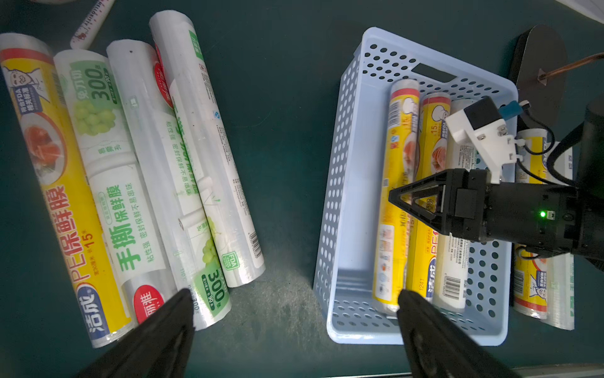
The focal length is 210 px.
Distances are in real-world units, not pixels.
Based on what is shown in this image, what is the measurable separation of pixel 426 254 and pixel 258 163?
268mm

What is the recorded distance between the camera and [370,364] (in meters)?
0.318

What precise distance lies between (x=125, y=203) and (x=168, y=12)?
20.1 cm

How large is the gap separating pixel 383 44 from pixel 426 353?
0.961ft

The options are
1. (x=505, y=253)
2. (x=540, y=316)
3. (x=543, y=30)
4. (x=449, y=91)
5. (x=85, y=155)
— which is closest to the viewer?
(x=85, y=155)

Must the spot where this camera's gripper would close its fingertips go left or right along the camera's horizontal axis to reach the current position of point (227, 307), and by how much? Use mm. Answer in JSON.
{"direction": "left", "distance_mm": 82}

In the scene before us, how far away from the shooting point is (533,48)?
408mm

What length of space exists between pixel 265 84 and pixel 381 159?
0.677 feet

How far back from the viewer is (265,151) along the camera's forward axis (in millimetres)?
296

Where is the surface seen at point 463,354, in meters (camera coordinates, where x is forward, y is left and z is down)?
(0.061, -0.048, 0.046)

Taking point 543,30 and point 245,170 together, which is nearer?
point 245,170

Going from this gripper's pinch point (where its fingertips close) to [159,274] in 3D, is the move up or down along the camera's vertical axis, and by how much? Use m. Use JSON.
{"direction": "down", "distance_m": 0.037}

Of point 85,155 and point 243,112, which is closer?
point 85,155

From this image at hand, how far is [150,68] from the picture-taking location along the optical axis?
0.230 metres

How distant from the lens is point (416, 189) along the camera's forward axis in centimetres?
24.9

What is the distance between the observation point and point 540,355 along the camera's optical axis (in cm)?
39.8

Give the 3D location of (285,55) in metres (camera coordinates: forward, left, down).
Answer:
(0.310, 0.021, -0.178)

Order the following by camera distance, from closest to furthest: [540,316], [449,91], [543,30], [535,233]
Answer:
[535,233], [449,91], [540,316], [543,30]

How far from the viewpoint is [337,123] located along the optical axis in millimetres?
309

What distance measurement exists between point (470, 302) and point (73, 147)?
1.783ft

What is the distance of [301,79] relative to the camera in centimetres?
31.4

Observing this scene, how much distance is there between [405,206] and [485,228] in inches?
2.94

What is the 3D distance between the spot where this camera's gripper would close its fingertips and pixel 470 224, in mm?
194

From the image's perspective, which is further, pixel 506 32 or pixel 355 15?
pixel 506 32

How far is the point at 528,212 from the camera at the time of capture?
18.3cm

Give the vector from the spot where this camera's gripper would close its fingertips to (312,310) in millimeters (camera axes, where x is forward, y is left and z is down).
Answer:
(205, -18, 115)

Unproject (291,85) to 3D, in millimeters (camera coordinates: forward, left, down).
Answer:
(309, 12, -137)
